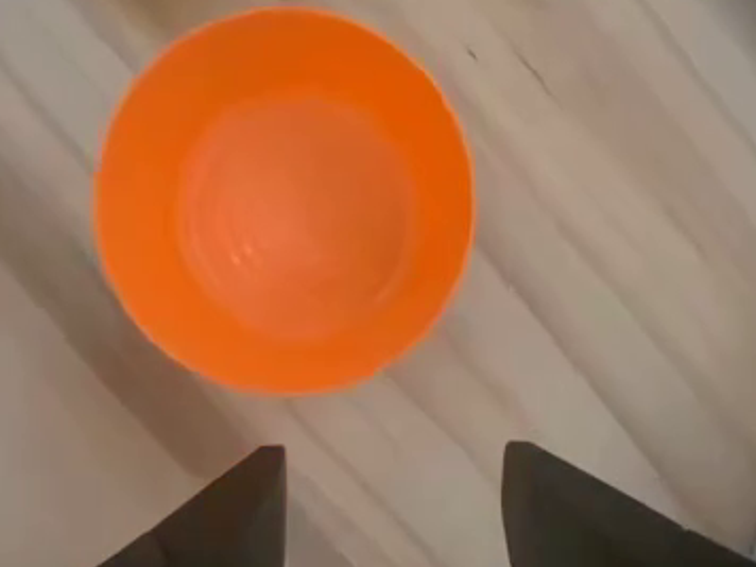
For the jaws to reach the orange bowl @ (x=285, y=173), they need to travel 2.9 cm to the left, 2.9 cm up and 16.8 cm forward.
